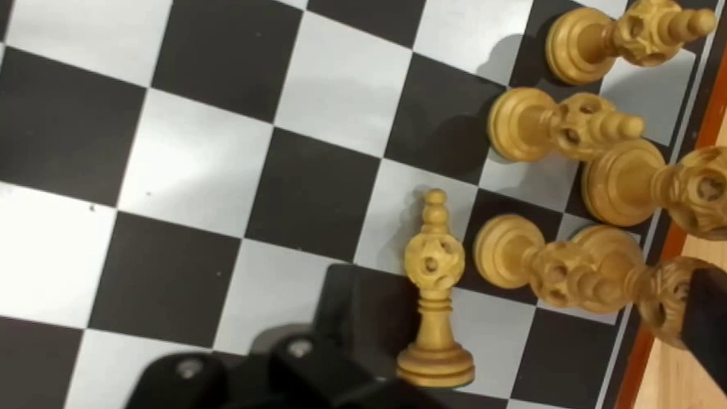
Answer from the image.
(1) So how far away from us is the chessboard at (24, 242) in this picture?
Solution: 0.192 m.
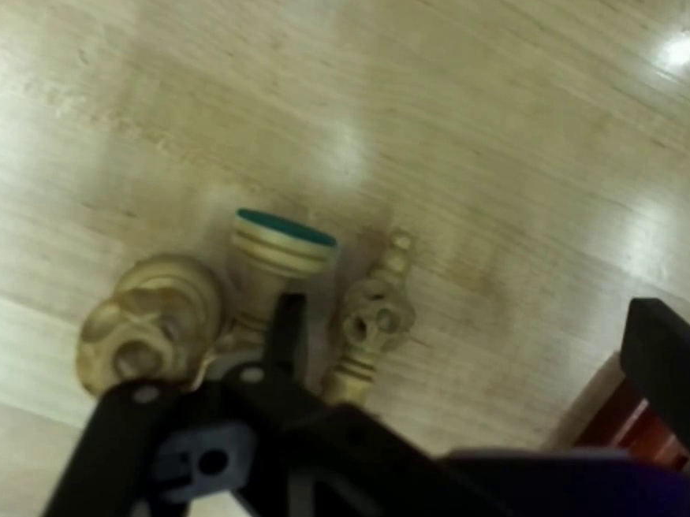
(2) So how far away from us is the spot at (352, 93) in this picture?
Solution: 0.170 m.
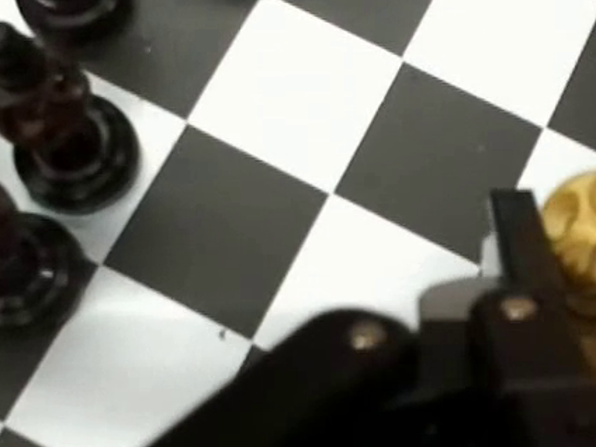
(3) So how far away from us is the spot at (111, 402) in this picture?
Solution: 0.239 m.
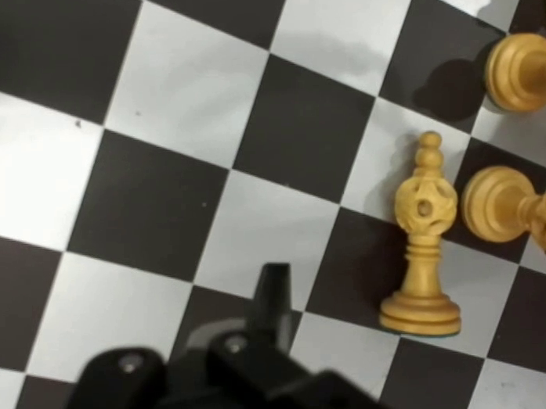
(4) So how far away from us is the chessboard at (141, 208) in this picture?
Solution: 0.185 m.
